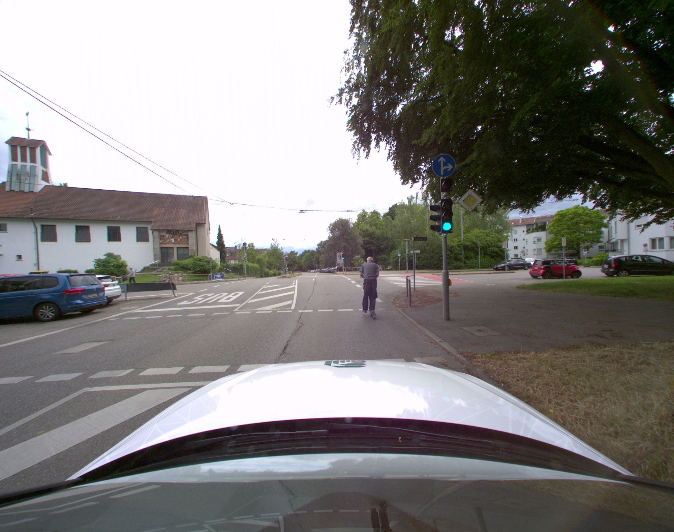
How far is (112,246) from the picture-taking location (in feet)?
117

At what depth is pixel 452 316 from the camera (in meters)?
6.88

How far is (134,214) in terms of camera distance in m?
37.2

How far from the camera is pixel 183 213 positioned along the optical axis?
40.5 metres

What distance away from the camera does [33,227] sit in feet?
106

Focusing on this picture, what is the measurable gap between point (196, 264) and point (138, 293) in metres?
14.4

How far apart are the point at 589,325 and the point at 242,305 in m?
10.2

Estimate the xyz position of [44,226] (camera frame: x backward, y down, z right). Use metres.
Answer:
(-33.15, -4.91, -39.06)

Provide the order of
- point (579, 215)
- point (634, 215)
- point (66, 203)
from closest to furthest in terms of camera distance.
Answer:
point (634, 215) → point (66, 203) → point (579, 215)

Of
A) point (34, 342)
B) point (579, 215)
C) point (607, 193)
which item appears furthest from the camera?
point (579, 215)

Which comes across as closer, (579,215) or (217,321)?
(217,321)

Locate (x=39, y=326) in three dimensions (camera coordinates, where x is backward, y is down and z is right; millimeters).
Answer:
(-7775, 1879, -9318)

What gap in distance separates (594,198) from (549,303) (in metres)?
10.4

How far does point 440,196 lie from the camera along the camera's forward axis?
661 centimetres

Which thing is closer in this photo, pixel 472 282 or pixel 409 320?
pixel 409 320

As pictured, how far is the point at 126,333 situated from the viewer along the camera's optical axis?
6206 mm

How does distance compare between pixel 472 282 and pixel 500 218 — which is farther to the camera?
pixel 500 218

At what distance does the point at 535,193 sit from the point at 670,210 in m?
4.10

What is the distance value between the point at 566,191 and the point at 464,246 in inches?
1111

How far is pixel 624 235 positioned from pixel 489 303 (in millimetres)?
40038

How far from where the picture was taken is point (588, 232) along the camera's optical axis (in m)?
46.4

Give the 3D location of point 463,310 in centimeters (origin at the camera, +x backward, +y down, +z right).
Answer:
(-755, 136, 364)

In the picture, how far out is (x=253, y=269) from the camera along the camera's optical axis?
5015 centimetres
